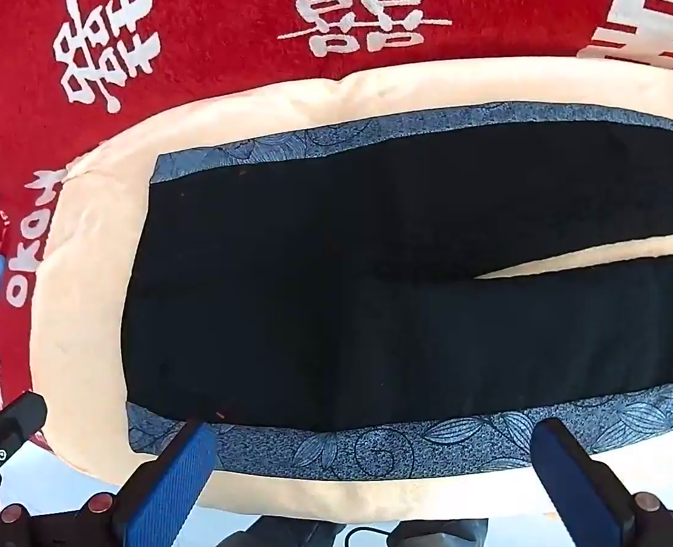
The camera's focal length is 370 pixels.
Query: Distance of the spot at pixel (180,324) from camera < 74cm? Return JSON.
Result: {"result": true}
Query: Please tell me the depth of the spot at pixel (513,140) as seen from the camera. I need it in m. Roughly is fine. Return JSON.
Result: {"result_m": 0.34}
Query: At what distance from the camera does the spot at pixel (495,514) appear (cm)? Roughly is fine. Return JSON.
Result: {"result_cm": 27}
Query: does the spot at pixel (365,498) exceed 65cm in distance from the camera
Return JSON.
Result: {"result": false}
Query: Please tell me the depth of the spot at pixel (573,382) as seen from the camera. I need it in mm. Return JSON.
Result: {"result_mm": 254}
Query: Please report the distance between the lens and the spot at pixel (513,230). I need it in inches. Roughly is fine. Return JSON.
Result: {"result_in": 12}
